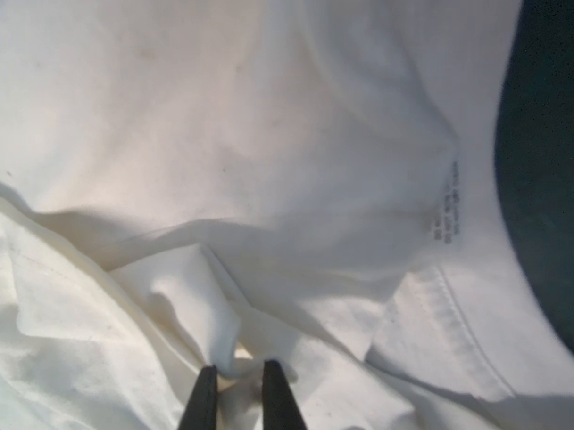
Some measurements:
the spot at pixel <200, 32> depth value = 8 centimeters.
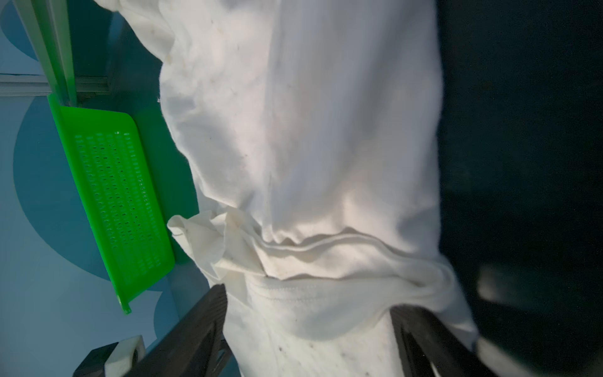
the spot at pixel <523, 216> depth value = 6 centimeters.
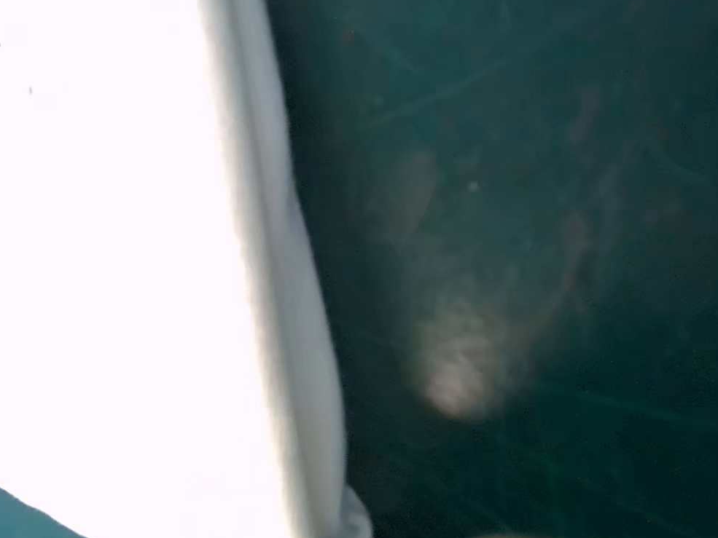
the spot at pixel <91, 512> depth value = 13 centimeters.
